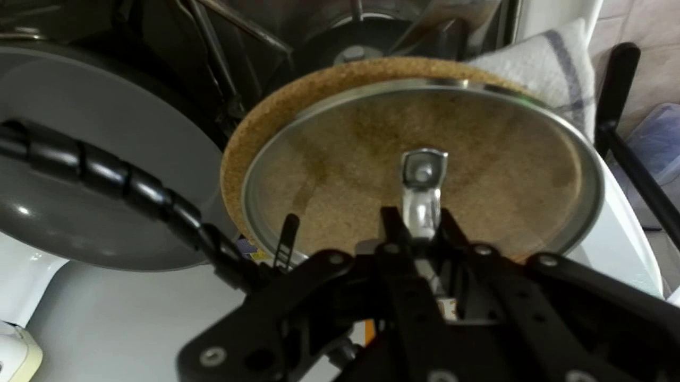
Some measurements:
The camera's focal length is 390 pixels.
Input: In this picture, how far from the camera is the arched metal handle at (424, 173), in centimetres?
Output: Somewhere near 15.1 centimetres.
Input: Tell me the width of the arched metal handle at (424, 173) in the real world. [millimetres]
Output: My estimate is 15 millimetres.
